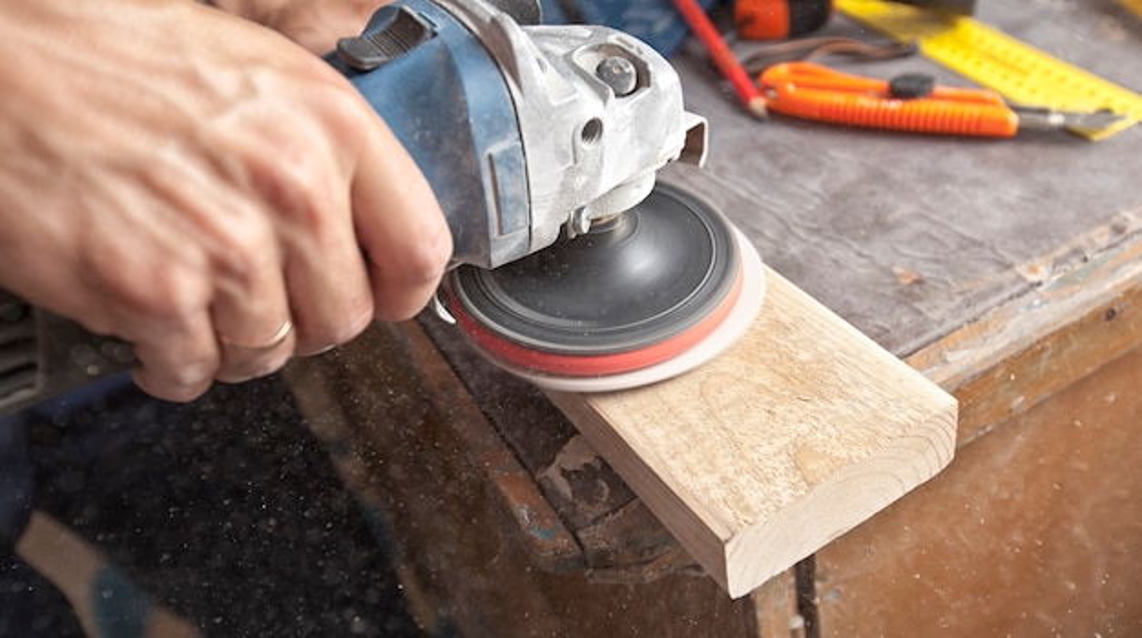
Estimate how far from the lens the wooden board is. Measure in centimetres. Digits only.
54.4

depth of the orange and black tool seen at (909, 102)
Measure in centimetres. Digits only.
74.9

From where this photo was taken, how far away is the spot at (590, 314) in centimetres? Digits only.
58.2

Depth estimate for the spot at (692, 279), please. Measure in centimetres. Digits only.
59.0

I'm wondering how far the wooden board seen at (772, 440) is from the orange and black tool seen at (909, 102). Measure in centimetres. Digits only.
26.6

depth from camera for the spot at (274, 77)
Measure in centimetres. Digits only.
47.6

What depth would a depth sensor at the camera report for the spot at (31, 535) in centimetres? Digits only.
82.9

